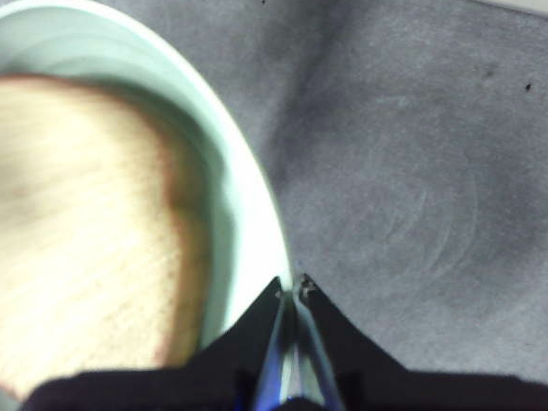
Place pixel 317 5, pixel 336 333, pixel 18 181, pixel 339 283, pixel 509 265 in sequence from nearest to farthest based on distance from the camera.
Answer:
pixel 336 333
pixel 18 181
pixel 509 265
pixel 339 283
pixel 317 5

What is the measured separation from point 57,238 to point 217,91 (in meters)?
0.223

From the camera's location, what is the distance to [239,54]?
1.183 feet

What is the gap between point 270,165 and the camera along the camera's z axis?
0.329 meters

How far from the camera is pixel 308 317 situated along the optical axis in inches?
4.01

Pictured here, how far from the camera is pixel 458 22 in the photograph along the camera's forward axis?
280 mm

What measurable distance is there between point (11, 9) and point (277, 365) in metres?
0.160

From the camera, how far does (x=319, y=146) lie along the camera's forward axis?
1.025ft

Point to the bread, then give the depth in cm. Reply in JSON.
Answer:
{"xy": [67, 216], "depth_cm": 17.5}

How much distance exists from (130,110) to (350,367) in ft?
0.419

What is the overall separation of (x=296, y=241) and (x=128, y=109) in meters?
0.174

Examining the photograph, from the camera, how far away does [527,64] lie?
0.847 ft

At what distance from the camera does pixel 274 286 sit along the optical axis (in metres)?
0.121

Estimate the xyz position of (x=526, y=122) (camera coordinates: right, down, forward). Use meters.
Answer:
(0.154, -0.051, 0.254)

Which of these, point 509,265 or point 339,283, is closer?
point 509,265

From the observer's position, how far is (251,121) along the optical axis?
1.130 feet

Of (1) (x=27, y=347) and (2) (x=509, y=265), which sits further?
(2) (x=509, y=265)

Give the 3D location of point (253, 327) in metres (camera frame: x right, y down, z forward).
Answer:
(-0.005, 0.028, 0.097)
